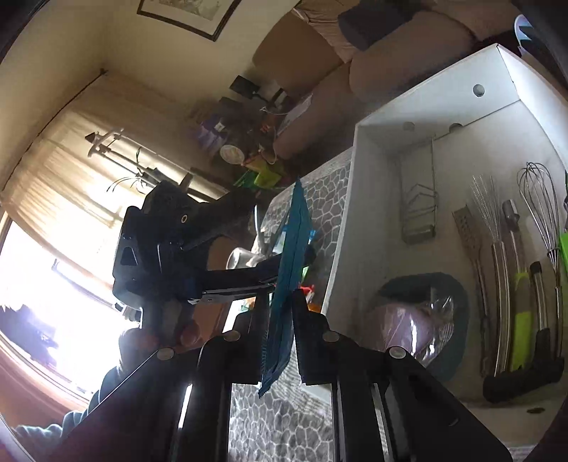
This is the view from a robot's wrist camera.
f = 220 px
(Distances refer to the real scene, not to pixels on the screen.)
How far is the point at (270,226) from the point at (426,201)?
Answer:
19.7 inches
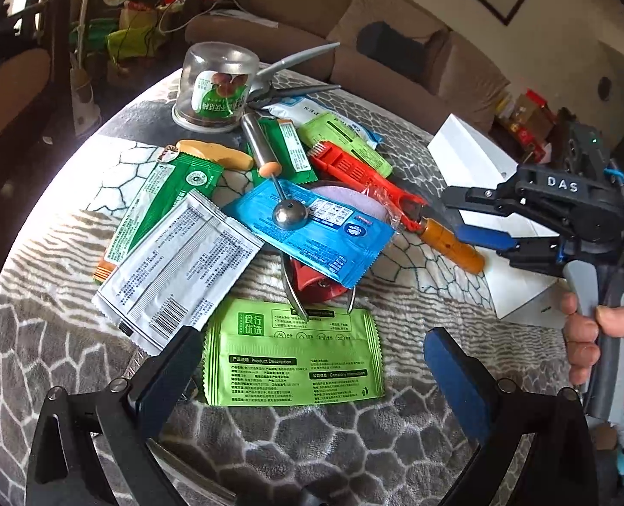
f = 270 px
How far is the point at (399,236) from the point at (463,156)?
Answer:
10.4 inches
